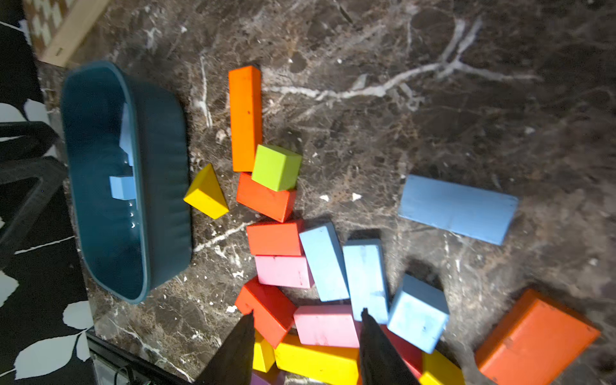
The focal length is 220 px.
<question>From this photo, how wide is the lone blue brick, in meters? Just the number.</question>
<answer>0.029</answer>
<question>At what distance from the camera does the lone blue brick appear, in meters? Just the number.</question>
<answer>0.138</answer>
